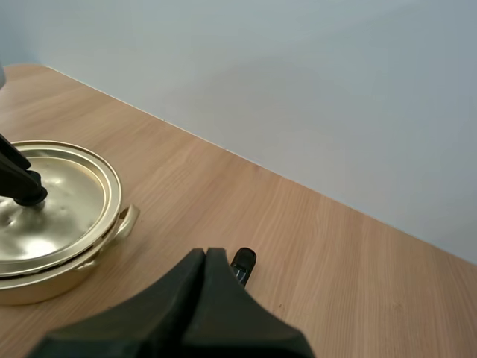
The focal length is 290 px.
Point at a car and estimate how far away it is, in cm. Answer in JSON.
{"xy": [243, 263], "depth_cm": 35.6}
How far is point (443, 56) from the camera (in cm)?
36.0
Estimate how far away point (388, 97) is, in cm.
40.8
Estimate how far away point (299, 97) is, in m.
0.455
